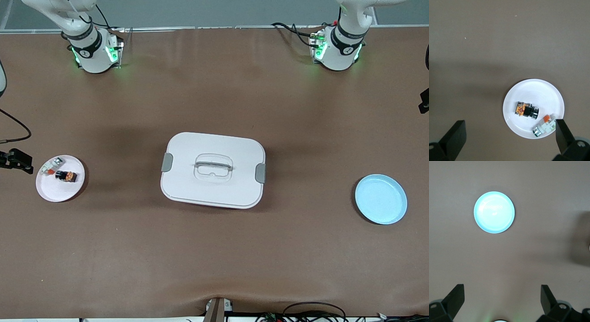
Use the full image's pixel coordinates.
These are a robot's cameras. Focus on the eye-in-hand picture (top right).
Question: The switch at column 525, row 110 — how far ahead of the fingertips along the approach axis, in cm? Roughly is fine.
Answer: 27 centimeters

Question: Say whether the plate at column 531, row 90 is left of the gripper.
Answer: no

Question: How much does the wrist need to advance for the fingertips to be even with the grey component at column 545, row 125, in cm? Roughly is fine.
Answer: 27 centimeters

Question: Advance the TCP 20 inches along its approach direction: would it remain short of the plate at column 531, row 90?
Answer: no

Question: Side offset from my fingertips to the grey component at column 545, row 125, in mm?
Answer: right: 86 millimeters

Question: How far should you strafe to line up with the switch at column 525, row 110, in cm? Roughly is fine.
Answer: right: 3 centimeters

